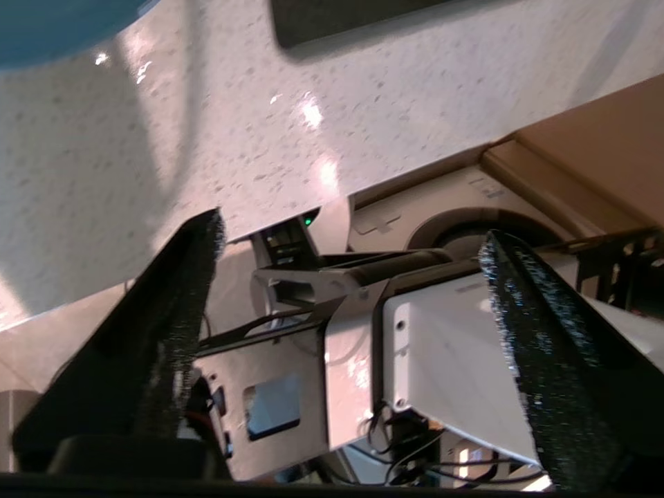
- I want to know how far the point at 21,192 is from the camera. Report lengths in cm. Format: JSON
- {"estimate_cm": 21}
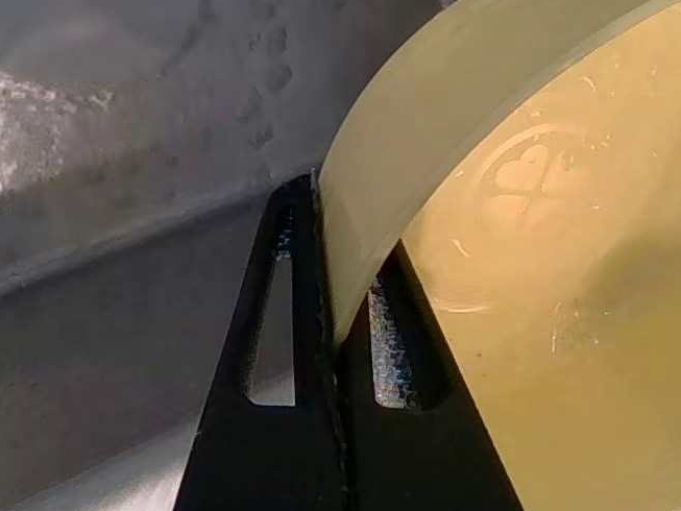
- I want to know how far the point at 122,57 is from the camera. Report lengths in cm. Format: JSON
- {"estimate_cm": 38}
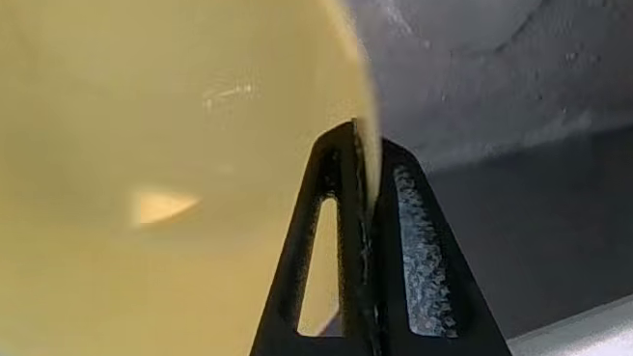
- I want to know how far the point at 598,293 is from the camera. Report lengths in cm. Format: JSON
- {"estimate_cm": 33}
